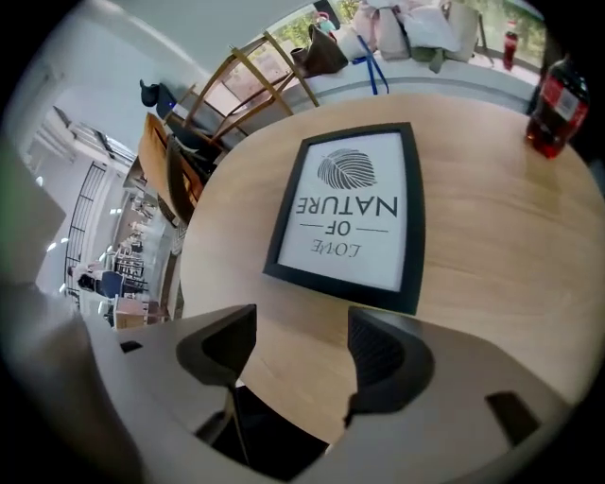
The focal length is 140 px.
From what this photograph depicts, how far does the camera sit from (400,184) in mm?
113

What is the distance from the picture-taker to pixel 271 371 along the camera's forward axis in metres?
0.126

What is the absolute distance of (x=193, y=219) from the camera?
0.359 metres

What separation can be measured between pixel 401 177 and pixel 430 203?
1.44 inches

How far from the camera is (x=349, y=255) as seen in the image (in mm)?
120

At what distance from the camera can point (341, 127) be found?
0.579ft

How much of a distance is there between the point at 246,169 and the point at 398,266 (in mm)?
314

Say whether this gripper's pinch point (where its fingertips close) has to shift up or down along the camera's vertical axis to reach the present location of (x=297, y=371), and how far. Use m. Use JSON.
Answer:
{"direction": "down", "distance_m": 0.081}

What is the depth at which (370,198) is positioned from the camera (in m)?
0.124

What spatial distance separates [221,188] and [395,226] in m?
0.364

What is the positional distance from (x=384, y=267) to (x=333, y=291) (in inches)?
1.84

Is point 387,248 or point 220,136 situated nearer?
point 387,248

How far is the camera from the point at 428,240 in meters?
0.095

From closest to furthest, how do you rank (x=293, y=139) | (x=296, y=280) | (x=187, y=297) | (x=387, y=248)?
(x=387, y=248) < (x=296, y=280) < (x=293, y=139) < (x=187, y=297)

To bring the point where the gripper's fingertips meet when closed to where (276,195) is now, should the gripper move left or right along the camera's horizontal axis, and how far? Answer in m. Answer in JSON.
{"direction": "left", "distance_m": 0.031}

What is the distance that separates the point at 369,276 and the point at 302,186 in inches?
4.91

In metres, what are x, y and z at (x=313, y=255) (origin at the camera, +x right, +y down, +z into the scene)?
(0.010, 0.015, 0.137)

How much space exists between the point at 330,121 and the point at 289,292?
26.2cm

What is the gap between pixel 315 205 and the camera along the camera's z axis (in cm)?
15.1

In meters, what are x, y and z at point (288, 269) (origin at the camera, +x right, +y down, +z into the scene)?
(-0.015, 0.031, 0.146)

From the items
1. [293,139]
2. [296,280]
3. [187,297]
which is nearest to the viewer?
[296,280]

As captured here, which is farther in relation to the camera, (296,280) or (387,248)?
(296,280)

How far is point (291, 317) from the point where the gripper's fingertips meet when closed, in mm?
39

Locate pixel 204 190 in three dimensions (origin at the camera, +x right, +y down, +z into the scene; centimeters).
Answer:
(-31.2, -15.8, 38.7)

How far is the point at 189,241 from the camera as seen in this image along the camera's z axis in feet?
1.074

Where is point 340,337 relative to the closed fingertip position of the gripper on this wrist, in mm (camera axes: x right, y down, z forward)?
(40, 31, 2)

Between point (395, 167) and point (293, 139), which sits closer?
point (395, 167)
